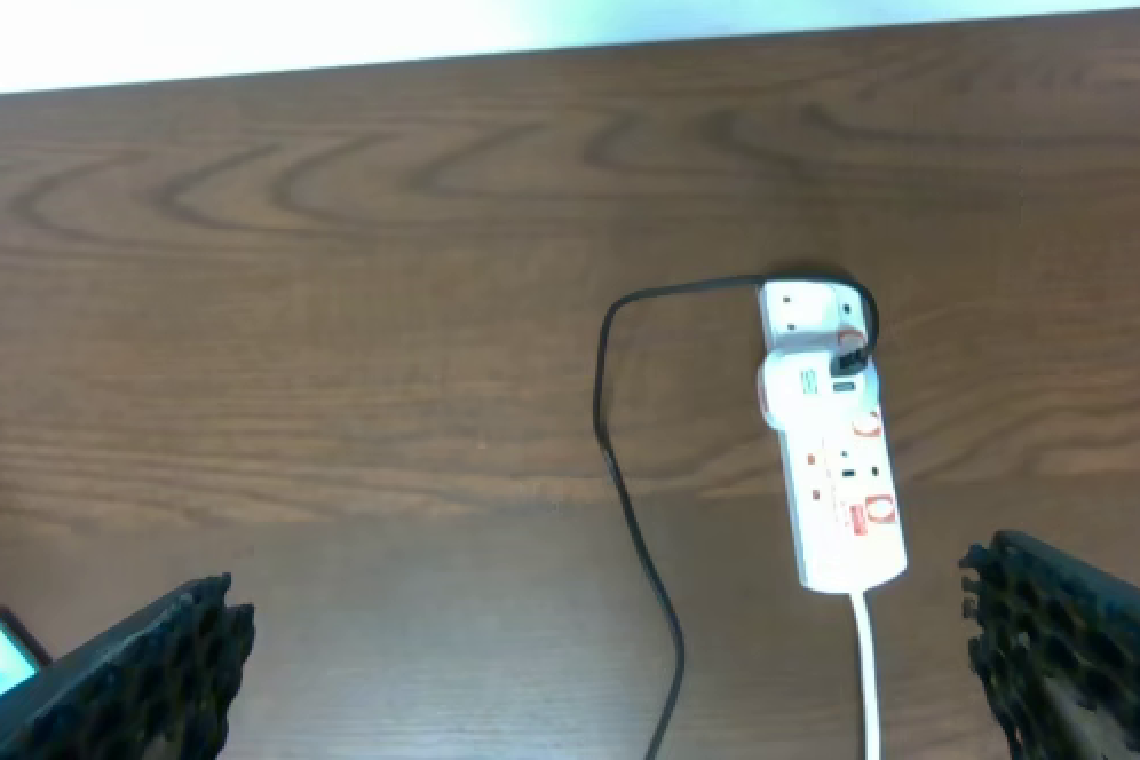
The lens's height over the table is 20.2 inches.
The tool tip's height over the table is 16.3 inches.
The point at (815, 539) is 1.1 inches above the table.
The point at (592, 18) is 1.2 inches above the table.
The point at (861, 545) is 1.1 inches above the table.
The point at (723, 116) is 0.0 inches above the table.
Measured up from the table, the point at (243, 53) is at 1.0 inches.
